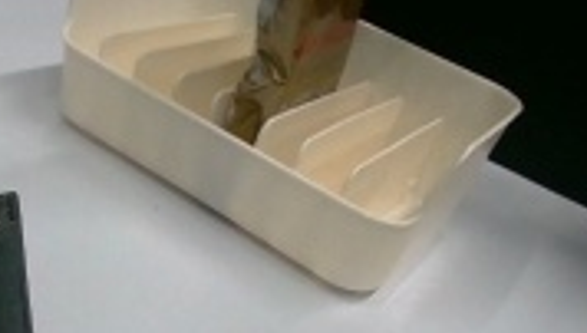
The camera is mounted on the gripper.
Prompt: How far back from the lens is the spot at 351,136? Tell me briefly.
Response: Approximately 38.9 centimeters.

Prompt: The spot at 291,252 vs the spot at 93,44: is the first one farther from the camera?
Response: No

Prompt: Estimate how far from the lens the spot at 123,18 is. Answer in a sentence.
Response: The depth is 43.2 centimeters.

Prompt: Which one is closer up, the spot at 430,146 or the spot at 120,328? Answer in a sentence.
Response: The spot at 120,328 is closest.

